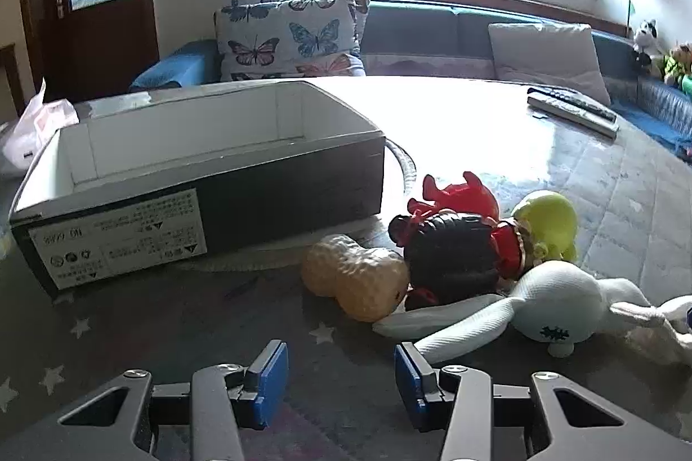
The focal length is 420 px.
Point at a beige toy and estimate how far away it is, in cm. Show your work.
Pixel: (369, 280)
Edges: (306, 254), (402, 298)
Apparent span = √((402 - 306)² + (298 - 254)²) = 106 px
Actual span ≈ 6.2 cm
Depth = focal length · actual span / apparent span = 420 · 6.2 / 106 = 24.6 cm
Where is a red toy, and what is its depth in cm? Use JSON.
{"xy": [459, 198], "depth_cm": 27.9}
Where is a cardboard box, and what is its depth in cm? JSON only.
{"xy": [225, 168], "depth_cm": 25.6}
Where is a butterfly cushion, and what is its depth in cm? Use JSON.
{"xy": [306, 35], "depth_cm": 155.2}
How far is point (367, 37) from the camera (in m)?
1.772
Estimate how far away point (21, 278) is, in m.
0.270
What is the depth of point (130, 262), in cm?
26.5
